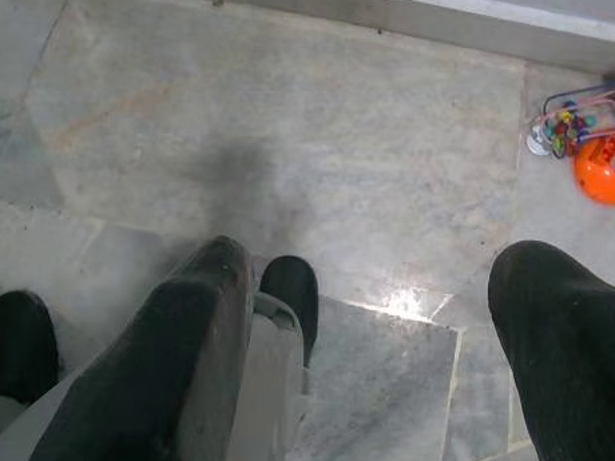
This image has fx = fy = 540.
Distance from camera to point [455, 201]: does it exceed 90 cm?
no
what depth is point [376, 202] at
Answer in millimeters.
about 635 mm
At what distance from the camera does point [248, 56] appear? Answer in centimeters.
about 65.3 cm
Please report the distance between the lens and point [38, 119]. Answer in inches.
about 26.3 in
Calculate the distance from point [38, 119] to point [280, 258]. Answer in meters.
about 0.343 m
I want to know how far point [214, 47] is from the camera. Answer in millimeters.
about 657 mm
